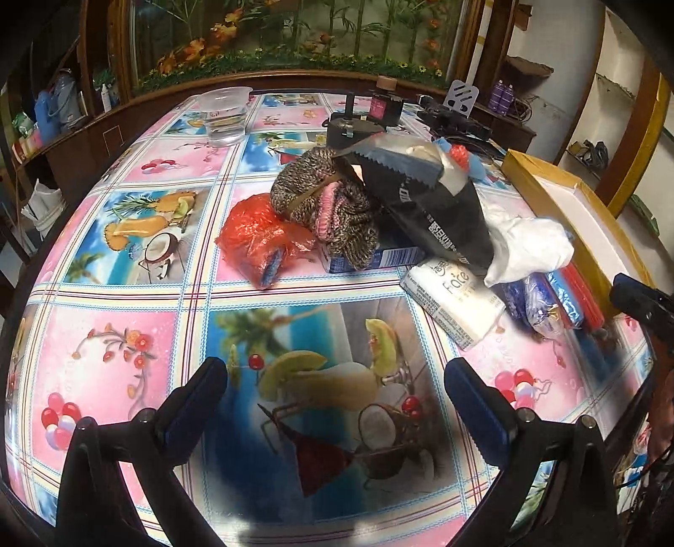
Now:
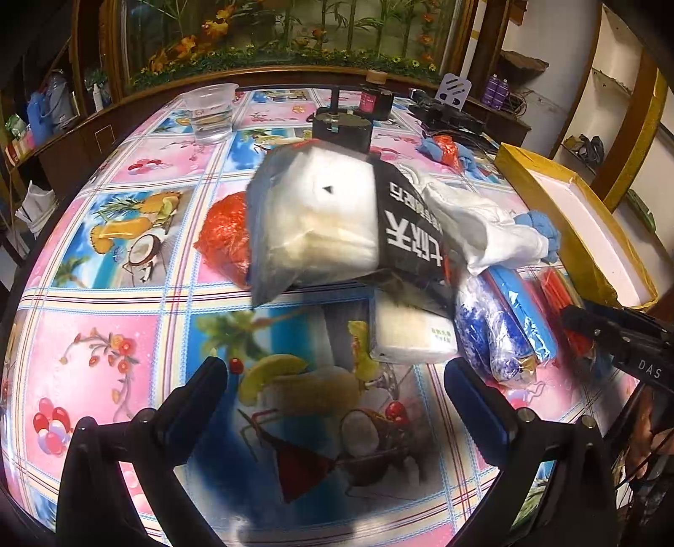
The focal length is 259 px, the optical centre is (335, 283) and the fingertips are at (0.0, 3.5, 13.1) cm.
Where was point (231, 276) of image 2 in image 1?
[249, 276]
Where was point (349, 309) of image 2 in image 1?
[366, 307]
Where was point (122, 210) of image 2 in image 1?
[136, 208]
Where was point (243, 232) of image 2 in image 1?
[263, 233]
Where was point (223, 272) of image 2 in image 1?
[242, 271]
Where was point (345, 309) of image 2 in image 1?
[362, 307]
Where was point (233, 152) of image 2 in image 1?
[247, 154]
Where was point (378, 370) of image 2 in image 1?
[395, 366]
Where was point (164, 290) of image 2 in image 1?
[183, 287]
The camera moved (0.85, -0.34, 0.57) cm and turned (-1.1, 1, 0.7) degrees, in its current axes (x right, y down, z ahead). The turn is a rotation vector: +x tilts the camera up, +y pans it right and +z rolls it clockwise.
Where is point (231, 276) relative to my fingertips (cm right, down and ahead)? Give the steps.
Match in image 1: (249, 276)
Lens distortion: too large to triangulate
Depth ≈ 14.7 cm
Right of the camera ≈ -6.3 cm
Down from the camera ≈ -0.4 cm
From the fingertips = (right, down, depth) − fingertips = (-6.3, -0.4, 14.7) − (0.0, 3.5, 13.1) = (-6.3, -3.9, 1.6) cm
Would closing now pinch that exact spot? no
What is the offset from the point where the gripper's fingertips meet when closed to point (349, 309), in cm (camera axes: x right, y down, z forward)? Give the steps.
Match in image 1: (366, 307)
Lens distortion: small
With the camera's turn undone = (366, 307) rotated by (1.1, -1, -0.7) degrees = (362, 302)
Parallax in x = 362 − 349 = 13 px
Pixels from centre = 362 − 335 = 27 px
Depth = (focal length × move right − pixels from centre × move ahead) / parallax = (259 × 0.85 − 27 × 0.57) / 13 = (220.15 − 15.39) / 13 = 204.76 / 13 = 15.8 cm
Right of the camera = (x − centre x) × depth / focal length = (349 − 335) × 15.8 / 259 = 0.9 cm
Down from the camera = (y − centre y) × depth / focal length = (309 − 283) × 15.8 / 259 = 1.6 cm
From the fingertips = (right, down, depth) − fingertips = (0.9, 1.6, 15.8) − (0.0, 3.5, 13.1) = (0.9, -1.9, 2.7) cm
Would closing now pinch that exact spot? no
